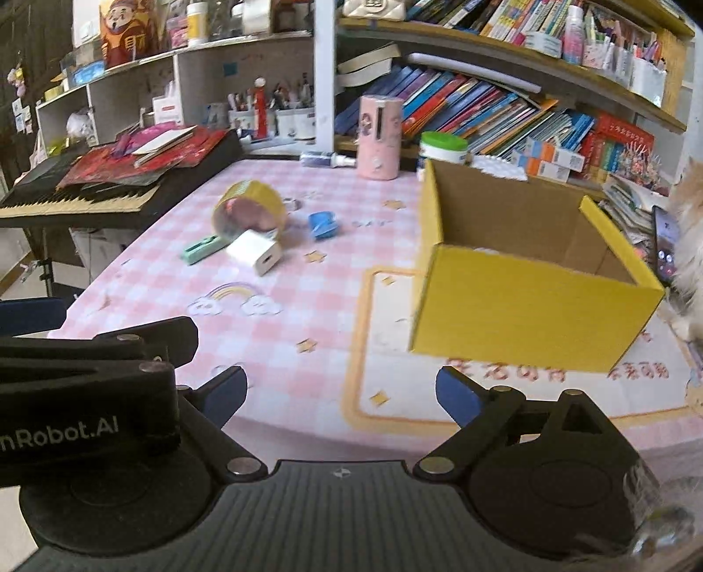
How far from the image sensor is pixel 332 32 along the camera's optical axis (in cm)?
50.5

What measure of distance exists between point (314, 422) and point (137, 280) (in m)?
0.300

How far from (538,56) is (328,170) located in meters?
0.536

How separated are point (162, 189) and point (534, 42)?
0.808 meters

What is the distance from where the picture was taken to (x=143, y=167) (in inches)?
21.75

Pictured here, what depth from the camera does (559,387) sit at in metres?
0.262

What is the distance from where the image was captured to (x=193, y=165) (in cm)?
57.1

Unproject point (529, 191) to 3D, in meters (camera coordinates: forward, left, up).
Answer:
(0.369, -0.253, 0.134)

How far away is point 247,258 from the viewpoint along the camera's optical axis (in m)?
0.367

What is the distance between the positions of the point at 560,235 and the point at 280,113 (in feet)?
2.442

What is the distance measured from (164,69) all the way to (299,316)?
1.116 meters

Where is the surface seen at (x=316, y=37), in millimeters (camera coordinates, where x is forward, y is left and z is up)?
(516, 45, 513)

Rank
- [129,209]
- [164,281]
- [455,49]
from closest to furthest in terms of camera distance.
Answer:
1. [164,281]
2. [129,209]
3. [455,49]

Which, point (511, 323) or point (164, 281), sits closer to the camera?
point (511, 323)

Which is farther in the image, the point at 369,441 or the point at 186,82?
the point at 186,82

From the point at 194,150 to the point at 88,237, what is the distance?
2.912ft

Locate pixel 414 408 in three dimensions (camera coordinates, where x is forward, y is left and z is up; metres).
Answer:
(0.254, -0.062, -0.096)

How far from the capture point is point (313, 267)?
396 mm

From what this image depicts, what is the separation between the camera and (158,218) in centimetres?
51.7

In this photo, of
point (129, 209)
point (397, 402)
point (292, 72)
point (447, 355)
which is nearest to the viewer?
point (397, 402)

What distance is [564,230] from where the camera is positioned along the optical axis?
15.24 inches

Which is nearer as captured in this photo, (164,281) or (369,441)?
(369,441)

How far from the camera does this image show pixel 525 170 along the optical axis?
63.1 centimetres
